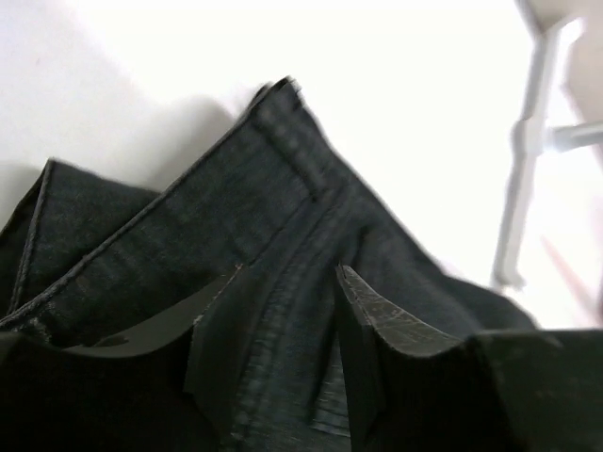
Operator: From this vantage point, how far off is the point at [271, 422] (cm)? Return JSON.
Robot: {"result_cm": 17.5}
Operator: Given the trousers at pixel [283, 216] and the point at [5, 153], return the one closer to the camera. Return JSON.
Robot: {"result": "point at [5, 153]"}
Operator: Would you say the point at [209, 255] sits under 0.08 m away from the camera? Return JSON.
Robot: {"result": false}
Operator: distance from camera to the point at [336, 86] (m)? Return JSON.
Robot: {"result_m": 0.260}
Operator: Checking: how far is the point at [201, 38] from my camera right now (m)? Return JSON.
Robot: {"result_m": 0.203}
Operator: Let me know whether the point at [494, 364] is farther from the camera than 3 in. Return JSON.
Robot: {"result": false}
